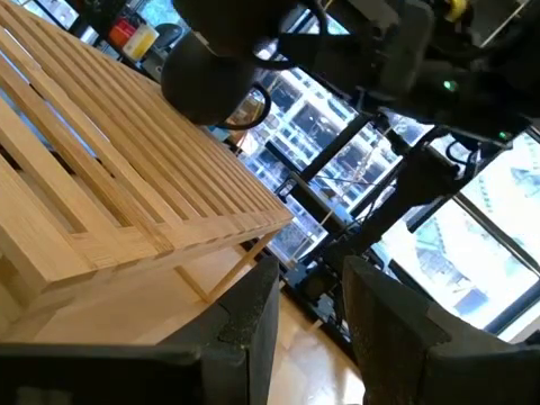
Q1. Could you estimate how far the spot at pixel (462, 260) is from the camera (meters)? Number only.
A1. 3.148

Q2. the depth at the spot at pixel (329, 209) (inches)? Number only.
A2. 48.7

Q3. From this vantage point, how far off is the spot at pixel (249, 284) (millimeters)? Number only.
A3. 83

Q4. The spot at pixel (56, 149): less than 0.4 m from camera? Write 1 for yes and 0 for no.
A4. 1

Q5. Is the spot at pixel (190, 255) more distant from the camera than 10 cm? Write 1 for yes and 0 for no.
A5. 1

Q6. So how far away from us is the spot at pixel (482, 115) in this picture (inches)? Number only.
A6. 11.3

